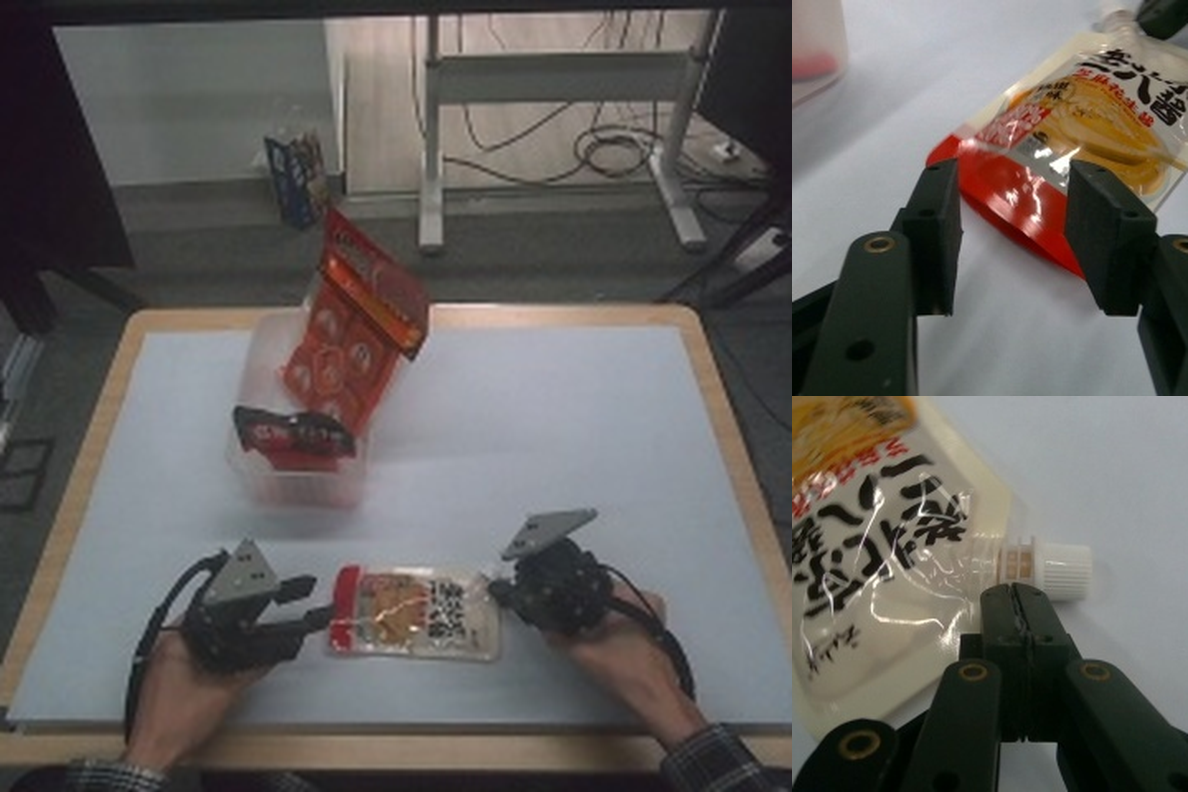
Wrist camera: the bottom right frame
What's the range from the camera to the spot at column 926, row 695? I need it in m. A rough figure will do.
0.09

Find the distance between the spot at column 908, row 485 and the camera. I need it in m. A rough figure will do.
0.12

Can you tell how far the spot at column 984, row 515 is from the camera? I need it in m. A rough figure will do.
0.11

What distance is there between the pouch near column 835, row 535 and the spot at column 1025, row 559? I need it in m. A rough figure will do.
0.06

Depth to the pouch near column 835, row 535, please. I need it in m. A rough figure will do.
0.11

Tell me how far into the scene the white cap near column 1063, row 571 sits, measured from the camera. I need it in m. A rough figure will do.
0.11

